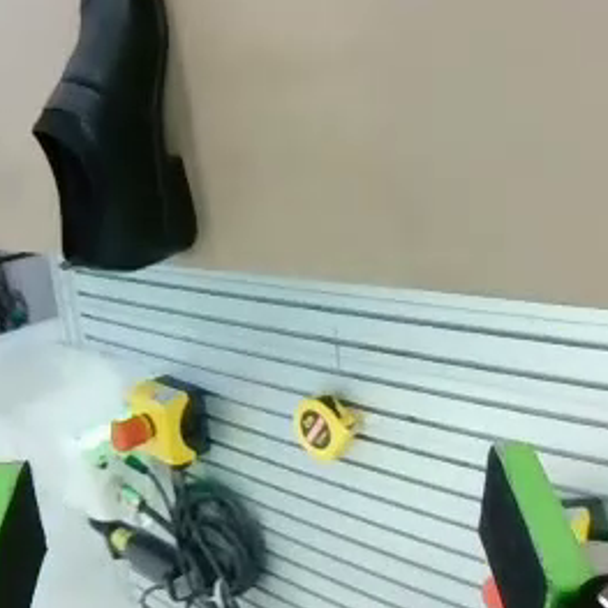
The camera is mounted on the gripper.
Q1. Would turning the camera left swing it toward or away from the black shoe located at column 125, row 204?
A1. toward

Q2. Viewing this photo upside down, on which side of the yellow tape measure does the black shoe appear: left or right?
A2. right

